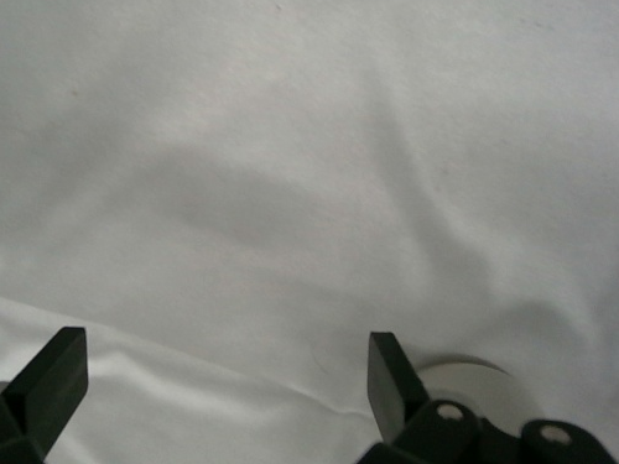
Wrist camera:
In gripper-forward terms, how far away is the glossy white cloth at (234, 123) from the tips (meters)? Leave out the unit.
0.065

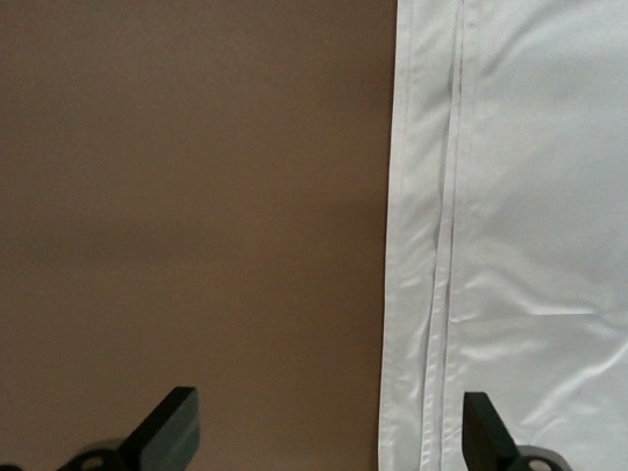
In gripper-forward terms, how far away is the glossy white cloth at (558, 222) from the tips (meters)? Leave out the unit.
0.210

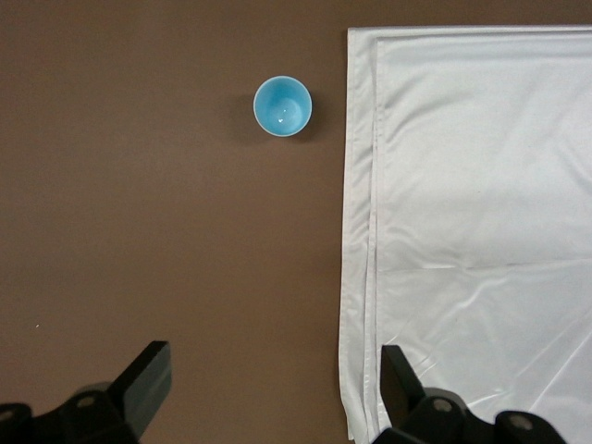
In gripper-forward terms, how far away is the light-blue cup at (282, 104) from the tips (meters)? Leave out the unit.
0.389

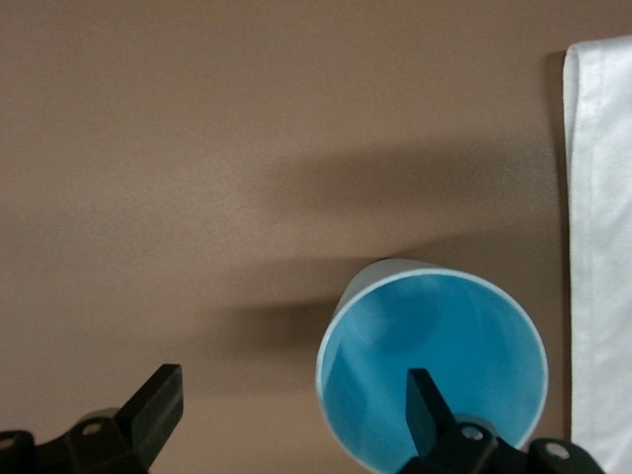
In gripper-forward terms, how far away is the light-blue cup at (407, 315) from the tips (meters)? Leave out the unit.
0.044

